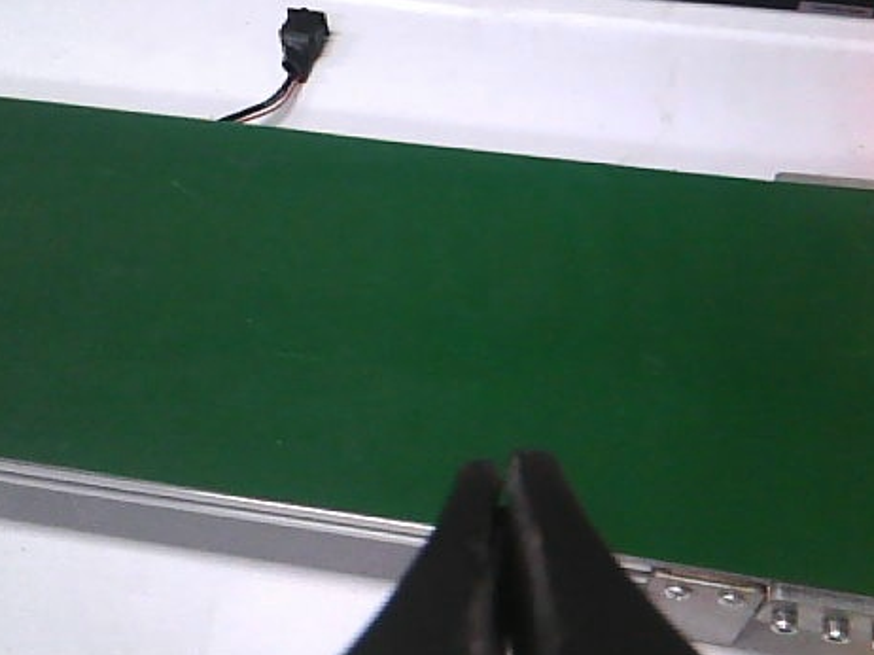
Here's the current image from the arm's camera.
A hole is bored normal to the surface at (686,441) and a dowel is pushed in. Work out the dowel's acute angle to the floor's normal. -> about 1 degree
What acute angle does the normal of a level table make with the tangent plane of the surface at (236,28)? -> about 90 degrees
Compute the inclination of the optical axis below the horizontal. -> about 60 degrees
